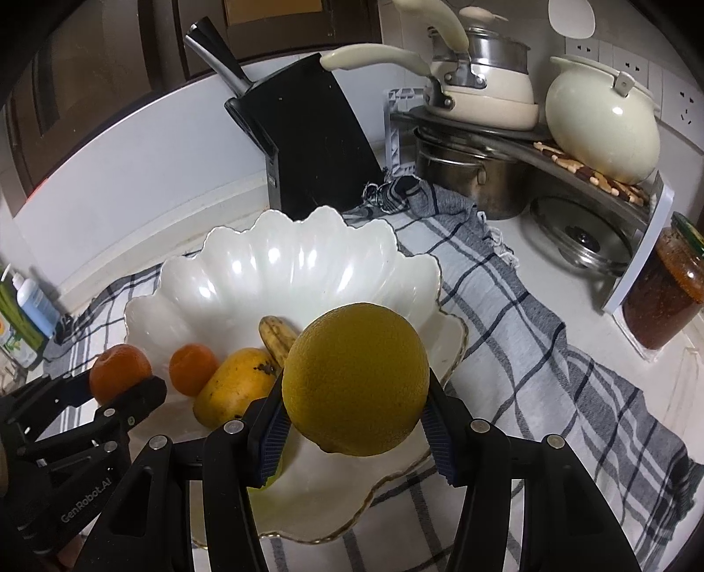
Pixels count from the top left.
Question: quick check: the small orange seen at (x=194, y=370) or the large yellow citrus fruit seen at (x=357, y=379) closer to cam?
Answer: large yellow citrus fruit

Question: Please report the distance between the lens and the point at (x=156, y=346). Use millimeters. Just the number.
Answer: 207

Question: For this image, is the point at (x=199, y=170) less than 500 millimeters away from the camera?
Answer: yep

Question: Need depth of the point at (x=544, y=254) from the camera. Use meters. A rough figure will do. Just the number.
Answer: 0.29

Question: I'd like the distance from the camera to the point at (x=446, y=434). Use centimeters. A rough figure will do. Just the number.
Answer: 7

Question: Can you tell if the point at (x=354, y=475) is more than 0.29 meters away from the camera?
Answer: nope

